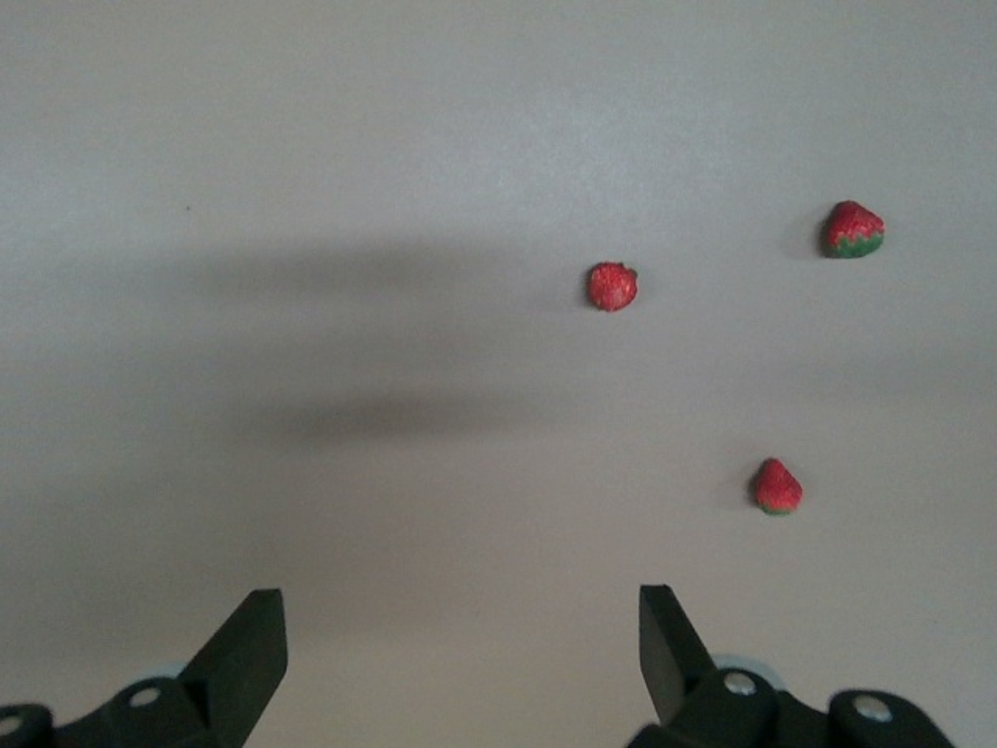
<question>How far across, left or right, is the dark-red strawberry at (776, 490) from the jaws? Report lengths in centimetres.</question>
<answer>About 20.6 centimetres to the right, I think.</answer>
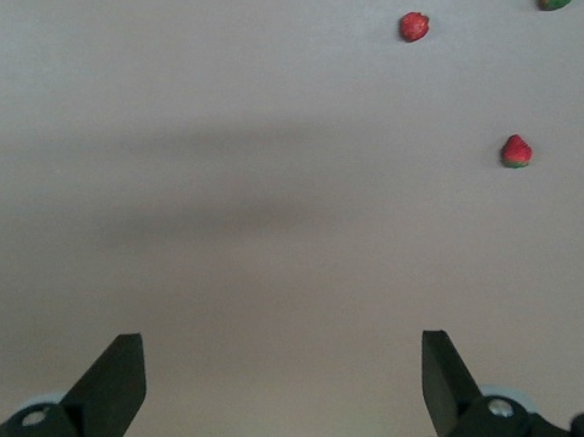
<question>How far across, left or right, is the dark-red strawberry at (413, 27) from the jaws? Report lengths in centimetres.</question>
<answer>About 12.4 centimetres to the right, I think.</answer>
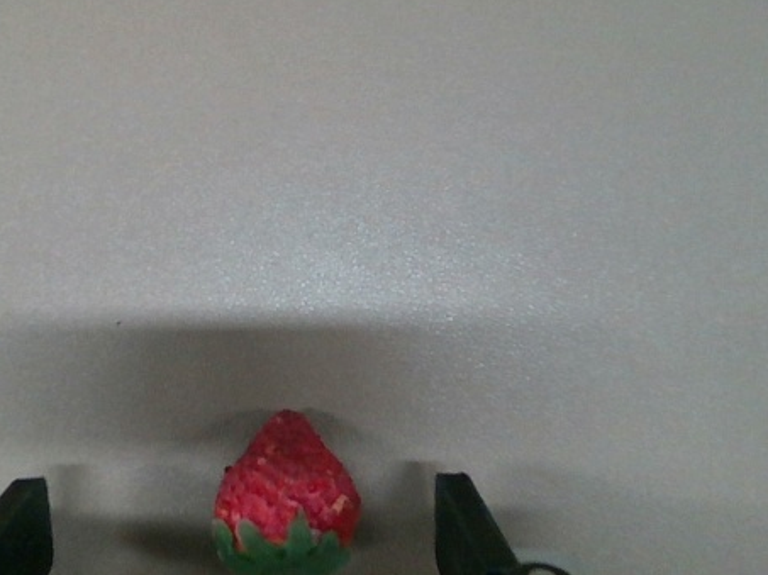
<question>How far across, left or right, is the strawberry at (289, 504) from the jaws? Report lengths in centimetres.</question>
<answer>About 1.1 centimetres to the right, I think.</answer>
